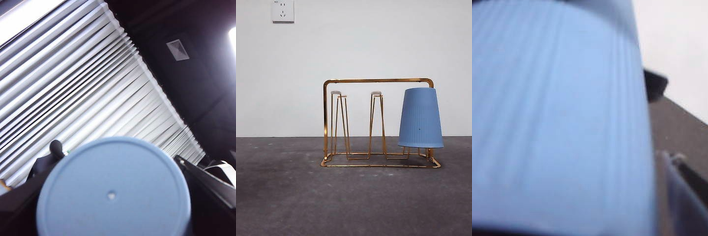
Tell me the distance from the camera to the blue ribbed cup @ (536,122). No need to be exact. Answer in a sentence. The blue ribbed cup @ (536,122) sits 7 cm from the camera.
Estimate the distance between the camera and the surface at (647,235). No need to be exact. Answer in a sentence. Seen from the camera, the surface at (647,235) lies at a depth of 7 cm.
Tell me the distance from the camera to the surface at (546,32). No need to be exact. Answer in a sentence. In this image, the depth of the surface at (546,32) is roughly 9 cm.
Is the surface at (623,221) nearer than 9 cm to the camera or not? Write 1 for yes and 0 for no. 1
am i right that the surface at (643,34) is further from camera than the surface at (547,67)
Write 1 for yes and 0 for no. 1
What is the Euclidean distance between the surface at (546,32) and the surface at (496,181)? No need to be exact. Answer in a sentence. Between the surface at (546,32) and the surface at (496,181), the distance is 4 cm.
